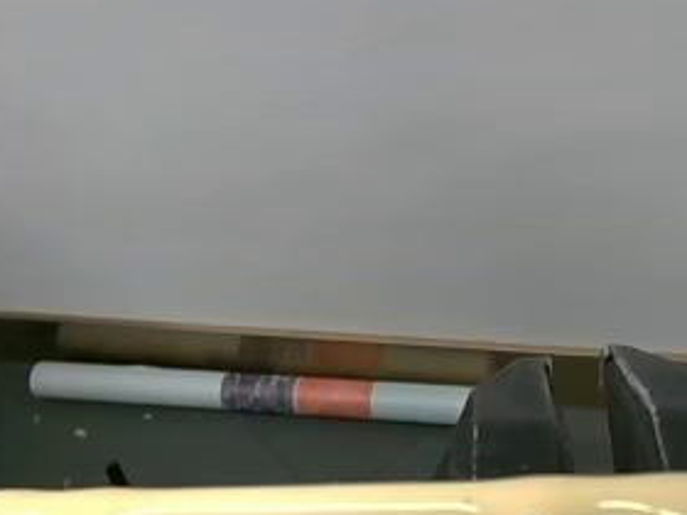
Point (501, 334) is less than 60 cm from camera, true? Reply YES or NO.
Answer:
NO.
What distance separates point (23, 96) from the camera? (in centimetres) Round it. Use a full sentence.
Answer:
From the viewpoint of this photo, point (23, 96) is 96 cm away.
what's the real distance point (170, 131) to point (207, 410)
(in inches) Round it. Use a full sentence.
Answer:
The real-world distance between point (170, 131) and point (207, 410) is approximately 15 in.
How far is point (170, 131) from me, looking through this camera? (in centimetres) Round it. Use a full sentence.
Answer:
Along the camera's viewing axis, point (170, 131) is 94 cm out.
